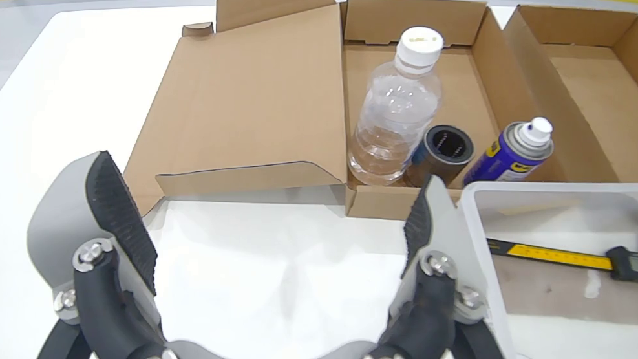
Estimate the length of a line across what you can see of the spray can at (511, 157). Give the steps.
True size ≈ 4.2 cm
Edges: (495, 141), (527, 174)
Apparent size = √((527 − 495)² + (174 − 141)²) = 46 px
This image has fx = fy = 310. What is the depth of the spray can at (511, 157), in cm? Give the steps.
Distance from the camera = focal length × true size ÷ apparent size = 310 × 4.2 ÷ 46 = 28.3 cm
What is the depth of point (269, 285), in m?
0.31
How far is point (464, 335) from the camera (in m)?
0.08
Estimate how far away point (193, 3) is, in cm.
205.0
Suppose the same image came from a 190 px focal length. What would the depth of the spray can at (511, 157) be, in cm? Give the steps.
Distance from the camera = focal length × true size ÷ apparent size = 190 × 4.2 ÷ 46 = 17.3 cm
